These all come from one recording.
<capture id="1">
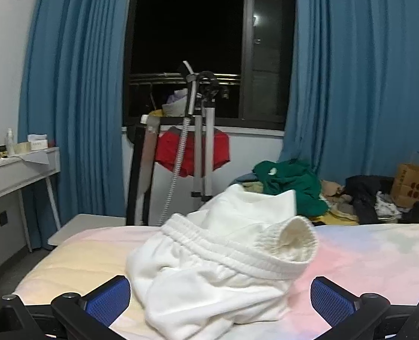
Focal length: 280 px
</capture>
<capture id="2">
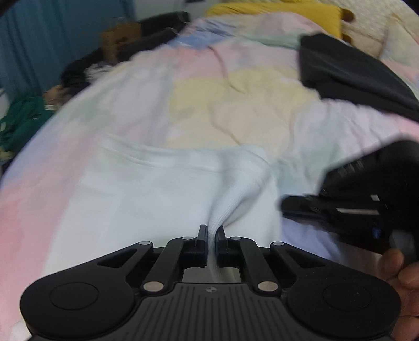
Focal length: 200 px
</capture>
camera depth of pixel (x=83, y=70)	0.8 m.
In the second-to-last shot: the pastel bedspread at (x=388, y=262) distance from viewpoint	0.6 m.
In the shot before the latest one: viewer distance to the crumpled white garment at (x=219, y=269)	0.4 m.
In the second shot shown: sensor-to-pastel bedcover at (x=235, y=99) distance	0.3 m.
